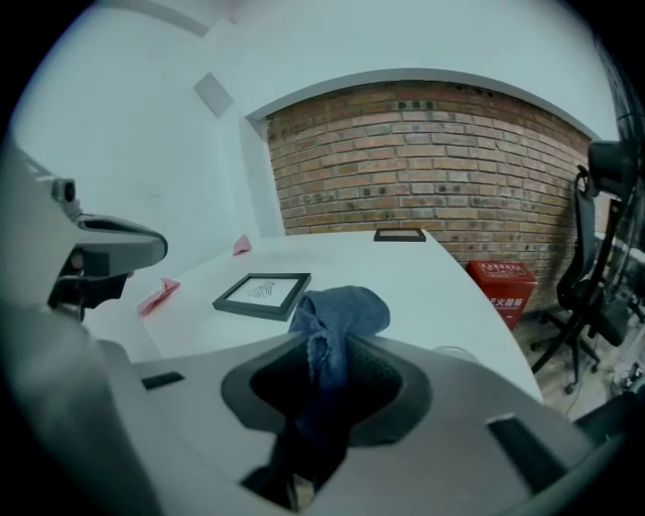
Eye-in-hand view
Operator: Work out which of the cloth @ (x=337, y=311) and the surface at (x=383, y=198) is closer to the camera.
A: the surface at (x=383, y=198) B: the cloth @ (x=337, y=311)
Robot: B
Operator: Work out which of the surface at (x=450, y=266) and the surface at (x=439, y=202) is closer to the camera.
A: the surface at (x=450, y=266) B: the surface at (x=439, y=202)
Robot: A
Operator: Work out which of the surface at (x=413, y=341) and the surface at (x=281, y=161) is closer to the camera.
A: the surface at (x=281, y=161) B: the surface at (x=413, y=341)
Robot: B
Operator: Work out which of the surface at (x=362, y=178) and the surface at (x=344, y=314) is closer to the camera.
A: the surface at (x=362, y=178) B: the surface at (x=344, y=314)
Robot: B
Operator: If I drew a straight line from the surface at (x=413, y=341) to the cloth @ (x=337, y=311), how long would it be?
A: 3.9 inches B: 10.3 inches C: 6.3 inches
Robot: A
